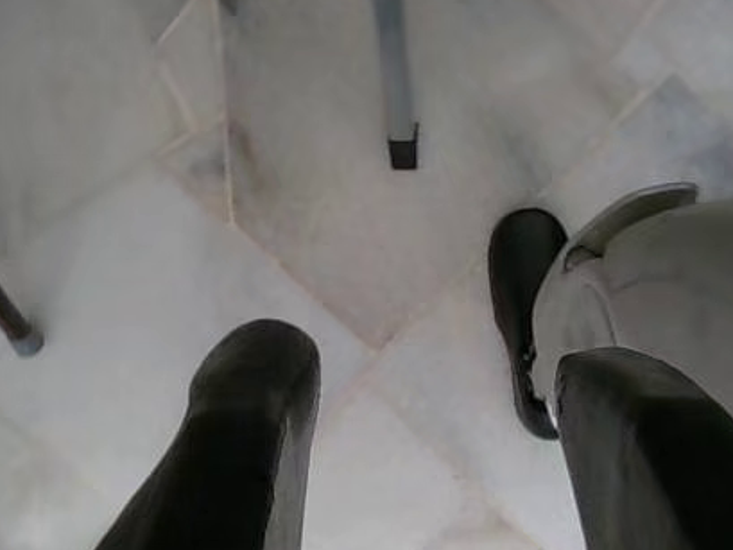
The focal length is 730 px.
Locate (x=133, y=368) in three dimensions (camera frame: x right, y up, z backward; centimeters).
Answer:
(-20.7, -8.4, -64.8)

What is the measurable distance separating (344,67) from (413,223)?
13.9 centimetres

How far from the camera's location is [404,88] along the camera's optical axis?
0.60 metres

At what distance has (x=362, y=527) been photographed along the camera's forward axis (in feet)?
2.06

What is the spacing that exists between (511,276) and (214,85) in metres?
0.29

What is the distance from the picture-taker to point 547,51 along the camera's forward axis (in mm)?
595

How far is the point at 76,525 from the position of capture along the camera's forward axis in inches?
25.79

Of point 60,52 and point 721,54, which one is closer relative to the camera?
point 721,54

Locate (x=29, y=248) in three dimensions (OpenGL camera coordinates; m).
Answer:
(-0.299, 0.023, -0.657)

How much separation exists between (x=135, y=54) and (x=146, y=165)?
9.2cm

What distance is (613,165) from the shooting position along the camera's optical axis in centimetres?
59.7

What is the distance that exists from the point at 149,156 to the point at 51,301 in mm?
161

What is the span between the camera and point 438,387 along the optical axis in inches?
24.53

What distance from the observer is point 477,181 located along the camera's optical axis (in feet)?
2.00

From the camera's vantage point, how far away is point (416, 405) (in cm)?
62.2

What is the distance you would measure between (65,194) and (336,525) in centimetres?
37.7

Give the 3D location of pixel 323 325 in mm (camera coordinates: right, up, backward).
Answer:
(-37, -45, -636)

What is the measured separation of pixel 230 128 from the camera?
0.63 meters

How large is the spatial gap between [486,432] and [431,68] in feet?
1.01
